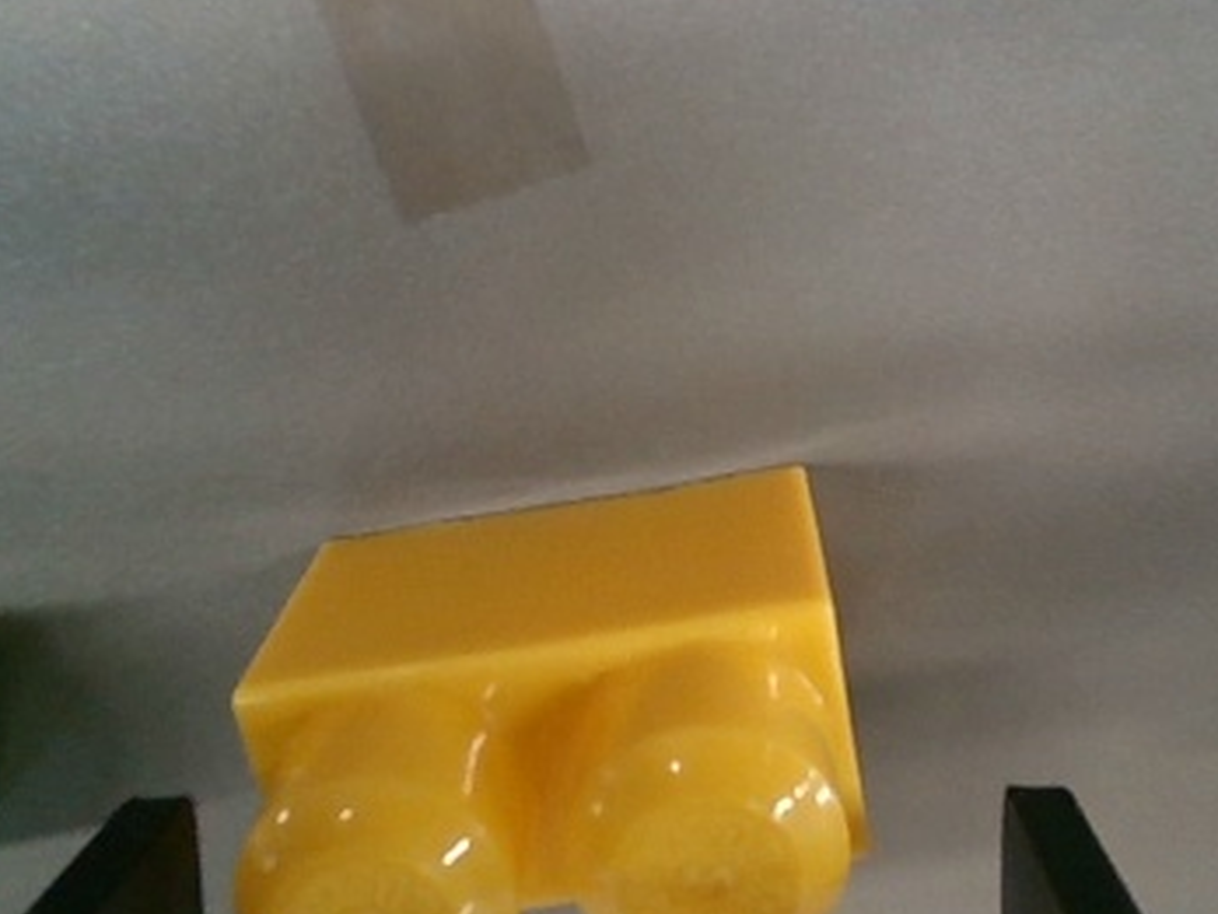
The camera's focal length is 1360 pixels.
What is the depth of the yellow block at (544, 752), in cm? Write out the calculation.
True size ≈ 5.7 cm
Endpoints: (266, 796), (844, 706)
Size in the image = √((844 − 266)² + (796 − 706)²) = 585 px
Distance = focal length × true size / size in the image = 1360 × 5.7 / 585 = 13.3 cm
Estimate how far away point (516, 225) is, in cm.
16.2
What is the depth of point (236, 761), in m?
0.178
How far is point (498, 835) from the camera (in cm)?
12.8
